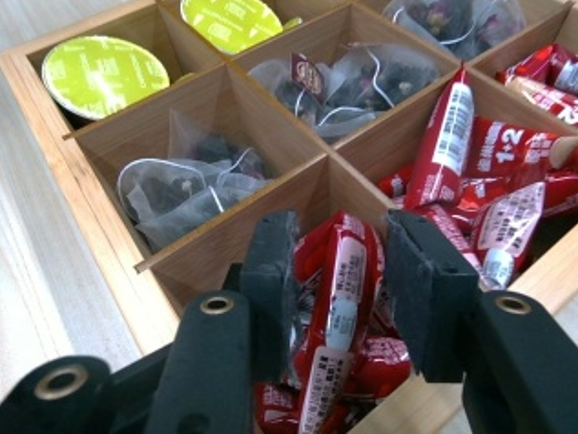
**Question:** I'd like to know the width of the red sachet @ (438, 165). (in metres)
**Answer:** Roughly 0.016 metres.

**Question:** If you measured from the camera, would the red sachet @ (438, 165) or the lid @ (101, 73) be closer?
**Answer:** The red sachet.

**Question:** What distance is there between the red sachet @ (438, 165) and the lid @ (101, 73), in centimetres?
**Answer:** Roughly 15.4 centimetres.

